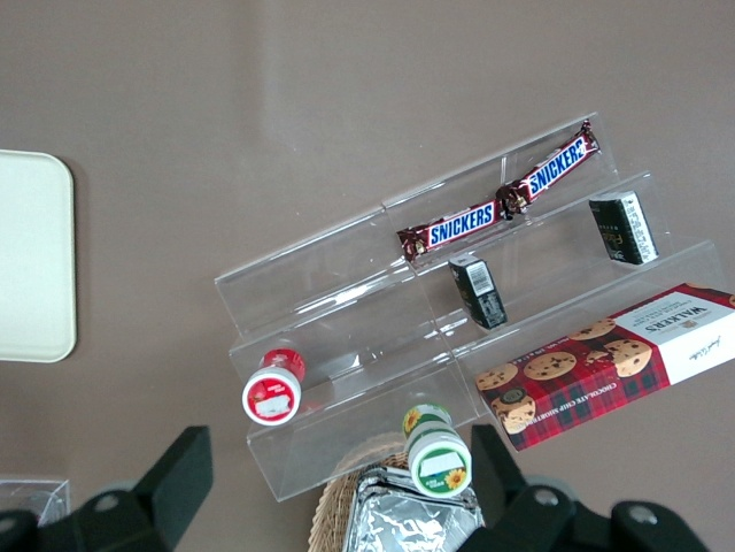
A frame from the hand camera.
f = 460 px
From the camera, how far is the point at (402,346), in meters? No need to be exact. 0.60 m.
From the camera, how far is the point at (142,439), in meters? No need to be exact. 0.60 m.
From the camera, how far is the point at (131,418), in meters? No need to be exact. 0.60 m.
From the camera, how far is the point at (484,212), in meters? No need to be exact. 0.51 m.
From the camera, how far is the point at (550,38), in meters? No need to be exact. 0.57 m.
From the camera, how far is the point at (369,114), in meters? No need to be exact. 0.56 m.
